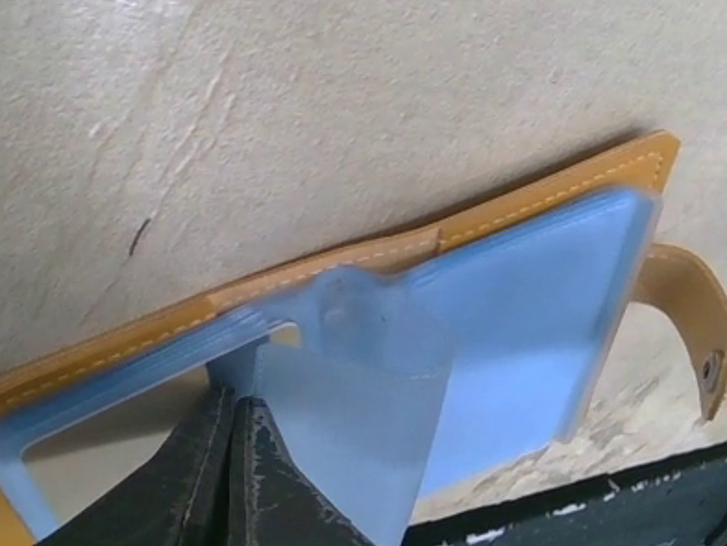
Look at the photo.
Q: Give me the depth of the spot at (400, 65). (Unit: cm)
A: About 12.6 centimetres.
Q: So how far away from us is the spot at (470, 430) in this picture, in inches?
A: Depth: 8.0 inches.
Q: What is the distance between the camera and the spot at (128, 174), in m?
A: Its depth is about 0.113 metres.
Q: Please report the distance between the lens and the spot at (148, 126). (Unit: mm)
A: Approximately 109 millimetres.
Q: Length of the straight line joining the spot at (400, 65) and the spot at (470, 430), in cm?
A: 10.7 centimetres or so.
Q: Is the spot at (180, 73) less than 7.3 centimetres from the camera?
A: nope
